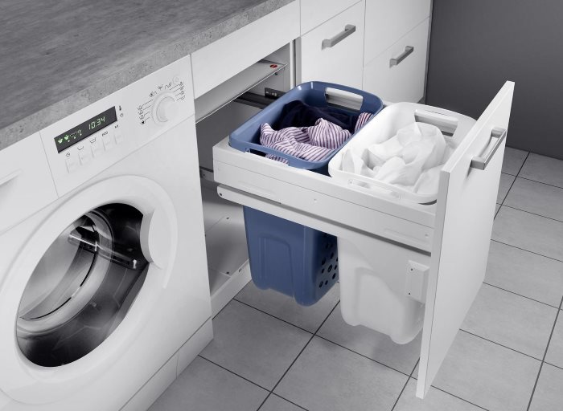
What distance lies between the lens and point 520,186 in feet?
8.66

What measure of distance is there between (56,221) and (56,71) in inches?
11.8

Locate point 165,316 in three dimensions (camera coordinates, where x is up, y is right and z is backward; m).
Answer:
(-0.28, -0.30, -1.69)

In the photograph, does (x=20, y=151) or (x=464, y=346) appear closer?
(x=20, y=151)

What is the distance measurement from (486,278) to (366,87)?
2.69 feet

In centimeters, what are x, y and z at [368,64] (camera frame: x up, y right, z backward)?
(52, 32, -243)

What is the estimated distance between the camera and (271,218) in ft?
5.79

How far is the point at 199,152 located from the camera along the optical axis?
2.39 metres

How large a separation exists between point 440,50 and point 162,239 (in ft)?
6.00

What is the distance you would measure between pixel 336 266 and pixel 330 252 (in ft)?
0.33

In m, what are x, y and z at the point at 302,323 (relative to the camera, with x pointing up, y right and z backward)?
(-0.36, 0.07, -2.03)

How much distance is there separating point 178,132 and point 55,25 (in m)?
0.37

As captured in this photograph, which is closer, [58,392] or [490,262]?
[58,392]

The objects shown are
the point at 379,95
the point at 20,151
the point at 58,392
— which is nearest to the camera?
the point at 20,151

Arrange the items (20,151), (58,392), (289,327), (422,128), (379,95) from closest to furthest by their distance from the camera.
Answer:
(20,151) < (58,392) < (422,128) < (289,327) < (379,95)

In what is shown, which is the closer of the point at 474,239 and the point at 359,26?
the point at 474,239

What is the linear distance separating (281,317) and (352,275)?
0.46m

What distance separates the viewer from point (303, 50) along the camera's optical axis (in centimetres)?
196

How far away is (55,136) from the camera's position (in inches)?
47.4

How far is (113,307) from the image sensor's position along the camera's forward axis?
5.18 ft

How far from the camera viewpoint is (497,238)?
2.36m

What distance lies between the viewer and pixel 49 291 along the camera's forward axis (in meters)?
1.50

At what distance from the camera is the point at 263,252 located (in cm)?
186
